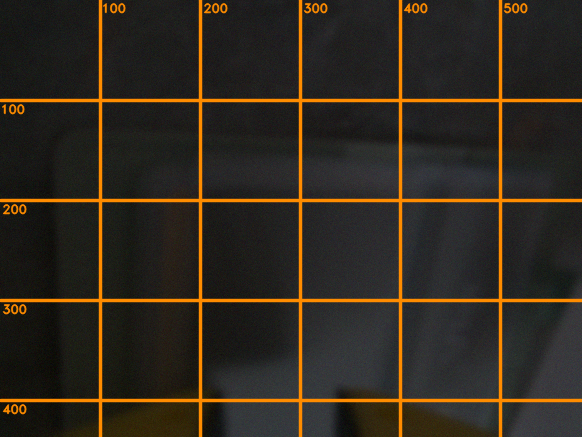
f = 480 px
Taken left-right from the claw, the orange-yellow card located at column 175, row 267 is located 20 millimetres left.
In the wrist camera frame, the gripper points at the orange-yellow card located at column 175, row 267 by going up.
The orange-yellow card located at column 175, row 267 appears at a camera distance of 92 millimetres.
